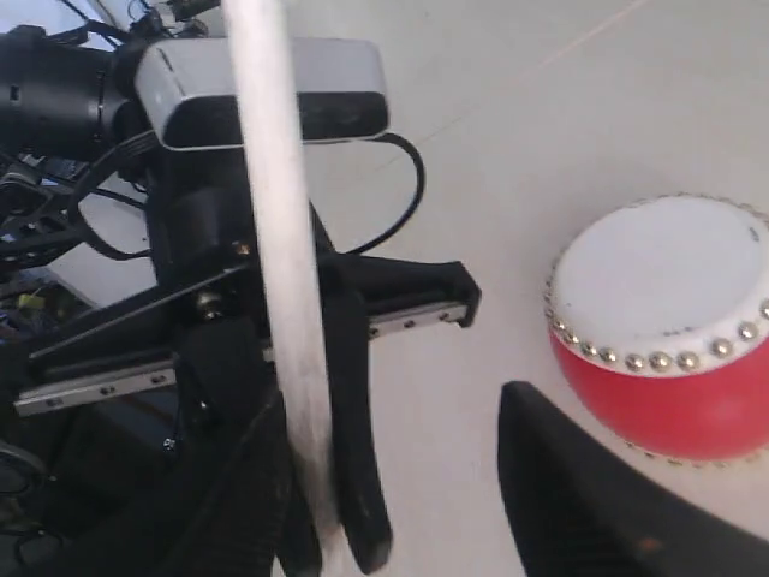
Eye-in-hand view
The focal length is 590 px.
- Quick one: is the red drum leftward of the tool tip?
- No
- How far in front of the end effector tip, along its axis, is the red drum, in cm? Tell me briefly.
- Something like 16.7cm.
